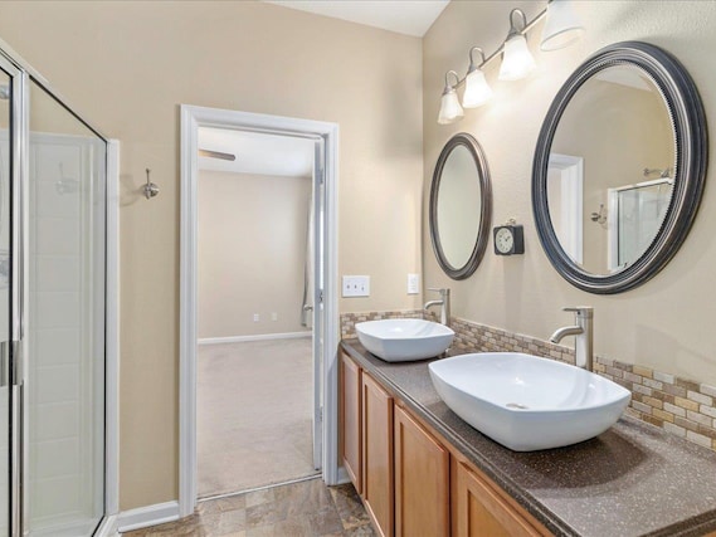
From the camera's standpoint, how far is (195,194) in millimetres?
1780

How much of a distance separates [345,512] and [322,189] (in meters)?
1.75

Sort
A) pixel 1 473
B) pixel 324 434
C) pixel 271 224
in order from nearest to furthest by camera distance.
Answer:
pixel 1 473 → pixel 324 434 → pixel 271 224

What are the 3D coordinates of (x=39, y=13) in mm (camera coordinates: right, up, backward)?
(-1467, 1176, -1570)

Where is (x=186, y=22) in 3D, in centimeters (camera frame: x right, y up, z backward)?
(-89, 128, -178)

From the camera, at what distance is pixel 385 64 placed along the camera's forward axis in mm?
2143

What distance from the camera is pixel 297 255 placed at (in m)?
5.71

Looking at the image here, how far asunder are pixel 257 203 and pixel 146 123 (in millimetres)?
3795

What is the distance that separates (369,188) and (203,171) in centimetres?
398

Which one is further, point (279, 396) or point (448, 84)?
point (279, 396)

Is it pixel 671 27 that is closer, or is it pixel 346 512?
pixel 671 27

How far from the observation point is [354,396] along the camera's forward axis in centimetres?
176

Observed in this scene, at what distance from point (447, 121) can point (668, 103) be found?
3.25 feet

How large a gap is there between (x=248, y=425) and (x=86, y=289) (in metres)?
1.63

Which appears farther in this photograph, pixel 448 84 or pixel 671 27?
pixel 448 84

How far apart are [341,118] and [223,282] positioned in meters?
3.94

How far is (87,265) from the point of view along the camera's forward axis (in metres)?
1.63

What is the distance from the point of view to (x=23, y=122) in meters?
1.20

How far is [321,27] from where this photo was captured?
2016 mm

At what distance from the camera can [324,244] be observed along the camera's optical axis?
2.02 meters

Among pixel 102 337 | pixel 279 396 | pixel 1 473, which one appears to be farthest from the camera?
pixel 279 396

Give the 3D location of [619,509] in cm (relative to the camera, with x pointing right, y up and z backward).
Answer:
(47, -43, -62)

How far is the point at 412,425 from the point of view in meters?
1.16
